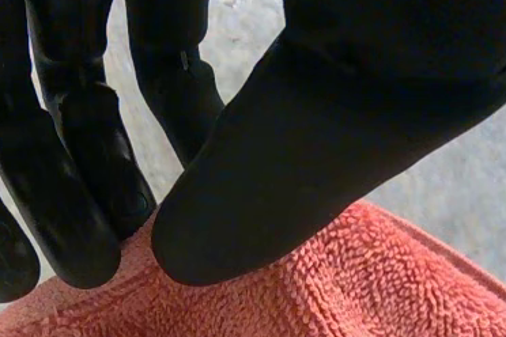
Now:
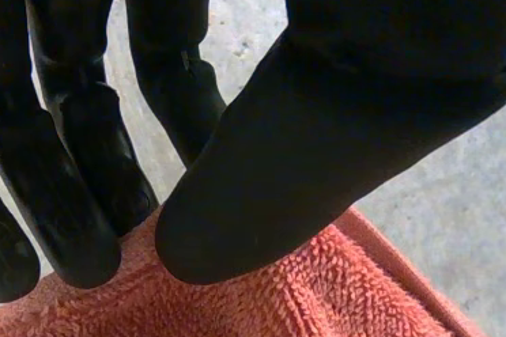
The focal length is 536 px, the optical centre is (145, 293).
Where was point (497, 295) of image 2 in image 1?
[497, 248]
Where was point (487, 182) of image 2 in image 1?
[486, 133]
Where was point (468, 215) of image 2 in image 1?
[468, 167]
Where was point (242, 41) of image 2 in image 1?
out of view
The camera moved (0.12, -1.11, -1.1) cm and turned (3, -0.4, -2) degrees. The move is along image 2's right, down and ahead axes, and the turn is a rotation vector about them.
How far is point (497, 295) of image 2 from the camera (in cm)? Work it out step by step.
In image 1: (497, 248)
Lens distortion: small
Without the rotation = (497, 248) rotated by (-3, 0.4, 2) degrees = (502, 288)
Disparity in y = 288 - 295 = -7 px, too small to triangulate
Depth: about 82.8 cm
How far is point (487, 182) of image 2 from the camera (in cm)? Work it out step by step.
In image 1: (486, 133)
Lens distortion: small
Without the rotation = (486, 133) rotated by (-3, 0.4, 2) degrees = (491, 174)
Disparity in y = 174 - 182 = -8 px, too small to triangulate
Depth: about 82.6 cm
